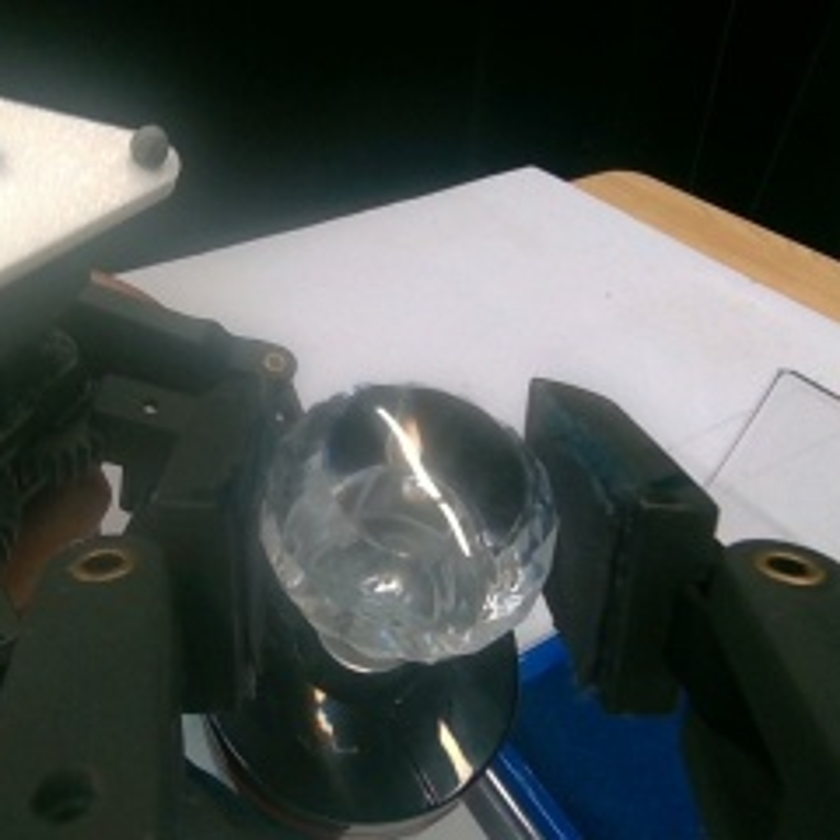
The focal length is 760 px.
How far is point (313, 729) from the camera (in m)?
0.10
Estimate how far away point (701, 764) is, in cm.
7.1
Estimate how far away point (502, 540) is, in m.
0.09
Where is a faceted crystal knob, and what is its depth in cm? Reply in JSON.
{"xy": [407, 512], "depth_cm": 8.7}
